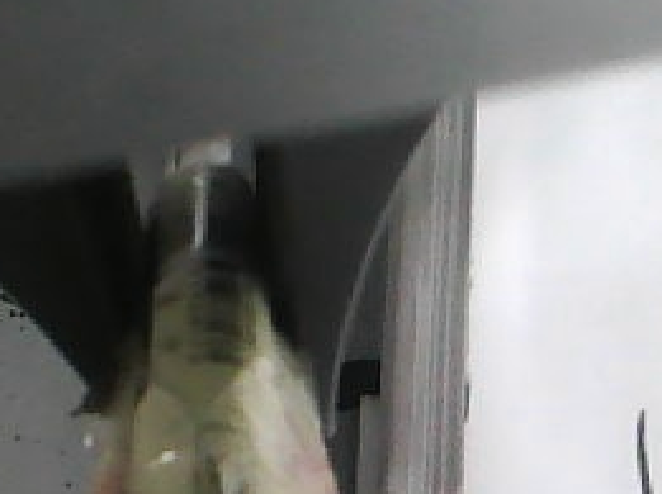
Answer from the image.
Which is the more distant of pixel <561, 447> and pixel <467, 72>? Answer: Pixel <561, 447>.
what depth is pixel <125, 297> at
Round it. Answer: About 5 inches.
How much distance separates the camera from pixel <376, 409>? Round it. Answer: About 12 inches.
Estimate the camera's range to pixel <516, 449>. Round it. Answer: About 11 inches.
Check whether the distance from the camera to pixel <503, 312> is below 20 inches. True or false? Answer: True.
